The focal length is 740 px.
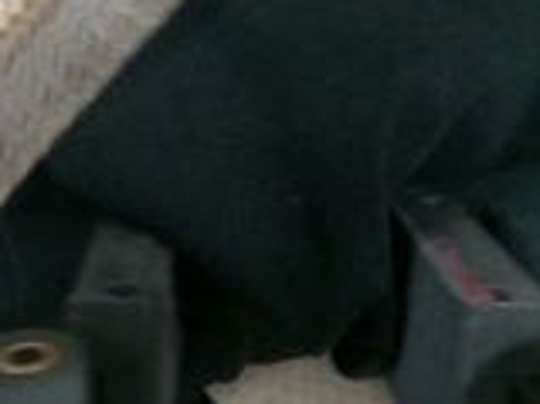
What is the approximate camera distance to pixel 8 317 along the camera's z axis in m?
0.088

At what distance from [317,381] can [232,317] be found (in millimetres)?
56

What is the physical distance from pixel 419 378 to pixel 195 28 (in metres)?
0.050

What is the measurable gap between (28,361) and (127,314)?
0.036ft

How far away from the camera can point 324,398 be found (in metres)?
0.147

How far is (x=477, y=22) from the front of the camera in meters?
0.100

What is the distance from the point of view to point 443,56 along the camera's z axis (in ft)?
0.315

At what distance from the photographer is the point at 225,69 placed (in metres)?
0.090

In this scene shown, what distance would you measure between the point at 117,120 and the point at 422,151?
39 mm

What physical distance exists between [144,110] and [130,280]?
0.070ft

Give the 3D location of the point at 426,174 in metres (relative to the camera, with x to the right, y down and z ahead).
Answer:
(0.021, -0.004, 0.101)

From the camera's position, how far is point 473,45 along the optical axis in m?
0.098

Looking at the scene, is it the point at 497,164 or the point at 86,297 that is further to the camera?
the point at 497,164

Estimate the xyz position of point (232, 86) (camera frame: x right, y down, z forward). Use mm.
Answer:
(-5, -14, 90)

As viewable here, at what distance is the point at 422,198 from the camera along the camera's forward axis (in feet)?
0.321

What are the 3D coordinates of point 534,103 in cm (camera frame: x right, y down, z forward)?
(3.6, -1.3, 10.4)

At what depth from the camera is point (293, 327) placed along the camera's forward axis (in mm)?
93

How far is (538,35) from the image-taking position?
0.103 metres

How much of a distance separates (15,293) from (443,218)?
0.054 m
